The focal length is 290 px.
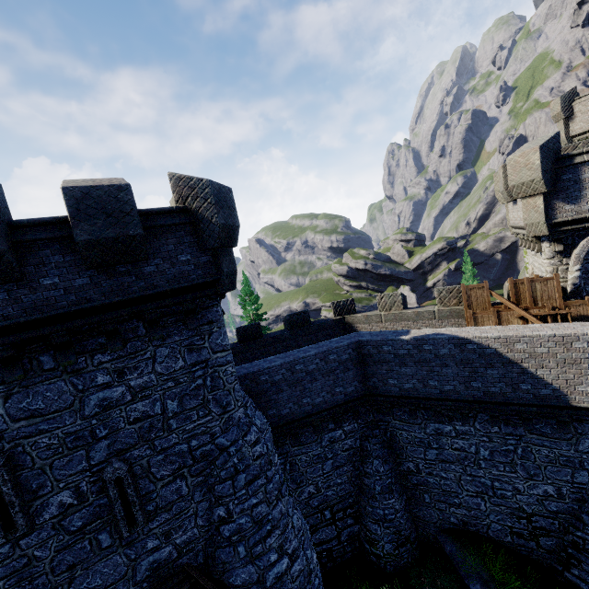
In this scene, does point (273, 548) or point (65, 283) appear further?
point (273, 548)

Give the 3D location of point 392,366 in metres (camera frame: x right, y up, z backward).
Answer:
(4.15, -3.06, -12.47)

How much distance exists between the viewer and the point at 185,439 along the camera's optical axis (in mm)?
8672

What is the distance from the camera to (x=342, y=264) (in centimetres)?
7094

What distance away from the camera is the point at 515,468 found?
37.8 ft

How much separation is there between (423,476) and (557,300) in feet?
31.6

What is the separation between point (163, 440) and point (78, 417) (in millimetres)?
2222

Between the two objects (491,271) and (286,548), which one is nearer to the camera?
(286,548)

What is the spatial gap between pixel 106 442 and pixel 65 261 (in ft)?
15.4

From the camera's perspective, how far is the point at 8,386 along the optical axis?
668cm

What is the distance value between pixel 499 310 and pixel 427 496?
909 cm

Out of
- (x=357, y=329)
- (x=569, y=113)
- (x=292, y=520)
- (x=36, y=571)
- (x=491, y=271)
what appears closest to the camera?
(x=36, y=571)

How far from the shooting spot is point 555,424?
10594 mm

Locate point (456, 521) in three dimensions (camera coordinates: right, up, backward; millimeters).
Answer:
(7226, -10092, -13102)

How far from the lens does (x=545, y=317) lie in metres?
12.5

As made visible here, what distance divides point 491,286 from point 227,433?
251 feet

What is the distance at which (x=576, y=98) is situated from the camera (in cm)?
2448

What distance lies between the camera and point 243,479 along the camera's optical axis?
9211 mm

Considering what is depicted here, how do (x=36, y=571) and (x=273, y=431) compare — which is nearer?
(x=36, y=571)

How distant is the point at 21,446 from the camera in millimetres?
6812

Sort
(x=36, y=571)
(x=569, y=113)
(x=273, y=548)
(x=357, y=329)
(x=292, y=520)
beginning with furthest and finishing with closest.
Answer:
(x=569, y=113) > (x=357, y=329) > (x=292, y=520) > (x=273, y=548) > (x=36, y=571)

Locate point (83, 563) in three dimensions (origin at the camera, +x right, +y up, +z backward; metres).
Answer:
(-5.34, -6.81, -7.45)

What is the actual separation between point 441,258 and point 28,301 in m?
71.9
